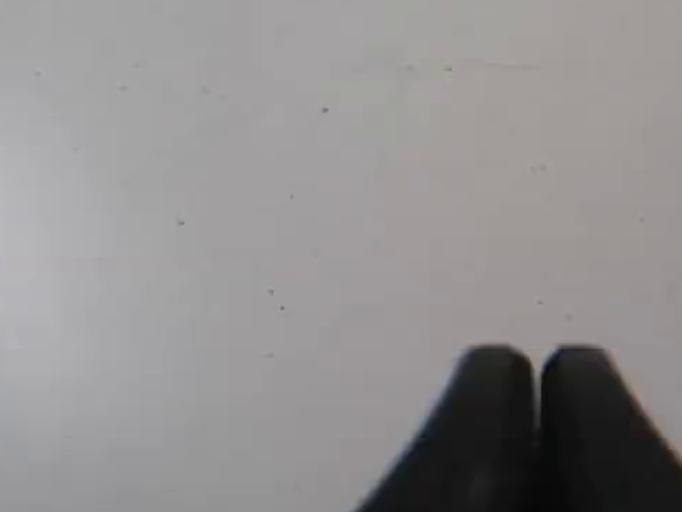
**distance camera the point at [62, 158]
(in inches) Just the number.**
15.3

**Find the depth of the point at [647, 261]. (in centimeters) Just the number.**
33.3

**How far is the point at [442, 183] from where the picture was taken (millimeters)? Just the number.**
355

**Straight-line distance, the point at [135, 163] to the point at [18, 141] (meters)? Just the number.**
0.040

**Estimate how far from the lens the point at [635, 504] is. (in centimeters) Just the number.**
8.5

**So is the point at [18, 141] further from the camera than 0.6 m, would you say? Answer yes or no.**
no

